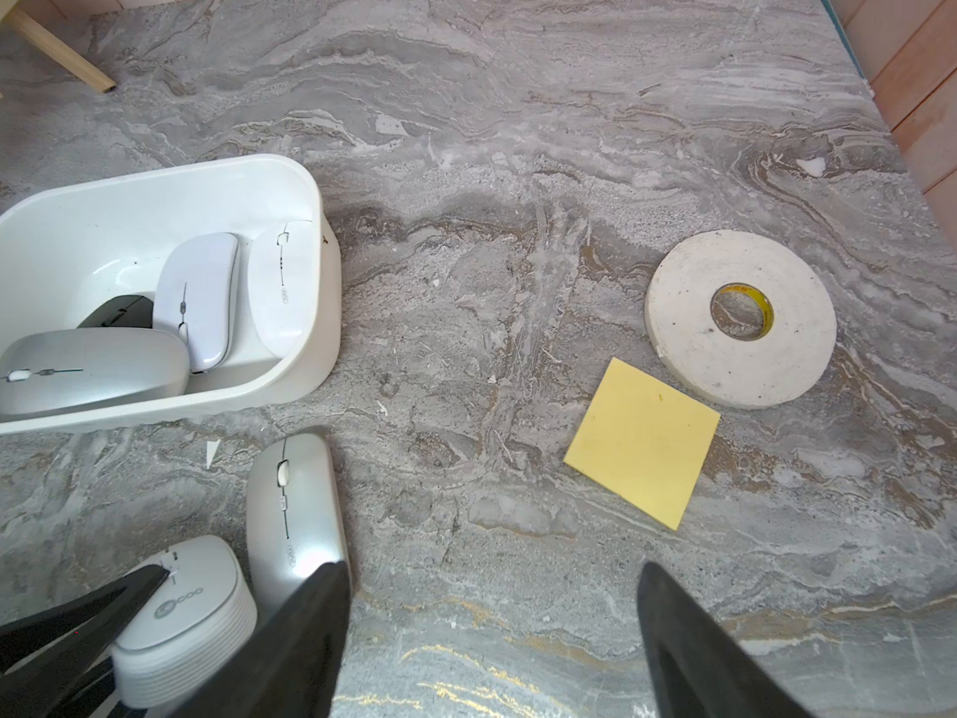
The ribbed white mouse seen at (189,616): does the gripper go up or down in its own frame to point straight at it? down
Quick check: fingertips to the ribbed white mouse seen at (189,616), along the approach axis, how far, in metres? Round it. 0.06 metres
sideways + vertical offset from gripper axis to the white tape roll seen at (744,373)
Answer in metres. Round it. 0.17 metres right, 0.04 metres down
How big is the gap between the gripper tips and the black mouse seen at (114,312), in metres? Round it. 0.36 metres
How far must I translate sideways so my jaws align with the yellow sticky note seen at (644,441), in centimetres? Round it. 10 centimetres right
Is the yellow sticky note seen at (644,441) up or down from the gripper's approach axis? down
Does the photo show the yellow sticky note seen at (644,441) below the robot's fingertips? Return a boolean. false
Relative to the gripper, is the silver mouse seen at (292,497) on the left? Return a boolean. true
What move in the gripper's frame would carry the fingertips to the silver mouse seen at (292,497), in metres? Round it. 0.13 metres left, 0.10 metres down, 0.12 metres forward
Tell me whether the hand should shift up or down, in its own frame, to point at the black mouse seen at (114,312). down
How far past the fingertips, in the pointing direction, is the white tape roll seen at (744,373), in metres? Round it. 0.17 metres
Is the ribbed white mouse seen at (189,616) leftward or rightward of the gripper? left
